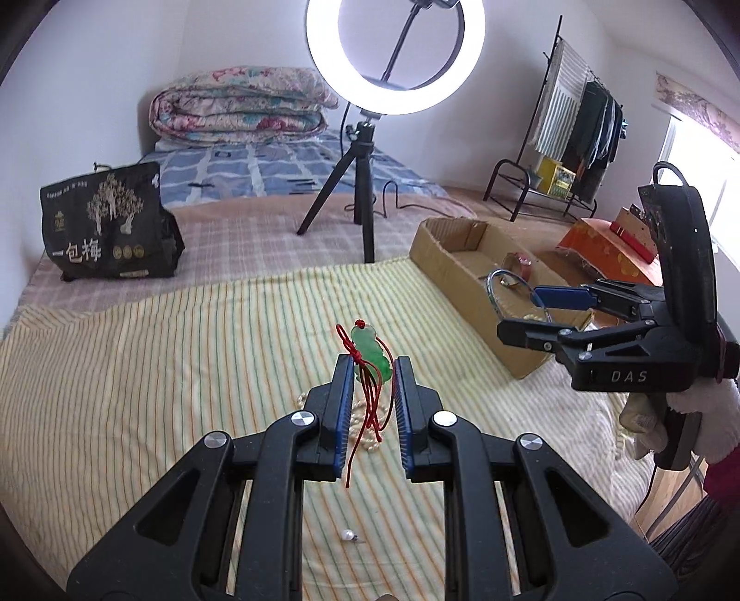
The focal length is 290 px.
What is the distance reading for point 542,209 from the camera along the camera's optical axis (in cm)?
228.4

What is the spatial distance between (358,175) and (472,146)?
1.926 m

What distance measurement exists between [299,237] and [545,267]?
39.2 centimetres

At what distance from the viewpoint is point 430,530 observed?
0.511 feet

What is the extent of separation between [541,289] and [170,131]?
3.798ft

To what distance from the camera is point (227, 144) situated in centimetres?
87.8

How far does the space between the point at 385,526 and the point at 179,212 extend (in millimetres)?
546

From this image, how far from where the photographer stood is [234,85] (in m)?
0.725

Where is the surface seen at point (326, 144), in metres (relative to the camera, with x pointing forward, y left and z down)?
(1.070, 0.185, -0.611)

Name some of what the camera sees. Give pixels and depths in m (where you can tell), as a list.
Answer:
- green pendant (369, 347): 0.126 m
- ring light (395, 55)
- striped bedspread (138, 370): 0.195 m

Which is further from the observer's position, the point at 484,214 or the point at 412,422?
the point at 484,214

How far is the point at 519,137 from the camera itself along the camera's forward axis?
1.909m

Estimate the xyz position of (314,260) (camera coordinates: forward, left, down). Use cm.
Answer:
(38.8, 7.9, -4.3)

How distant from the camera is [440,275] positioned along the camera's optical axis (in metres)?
0.373

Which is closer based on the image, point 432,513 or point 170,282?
point 432,513

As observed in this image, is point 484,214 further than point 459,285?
Yes

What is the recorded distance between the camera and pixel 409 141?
1690 millimetres

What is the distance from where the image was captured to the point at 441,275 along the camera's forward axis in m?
0.370
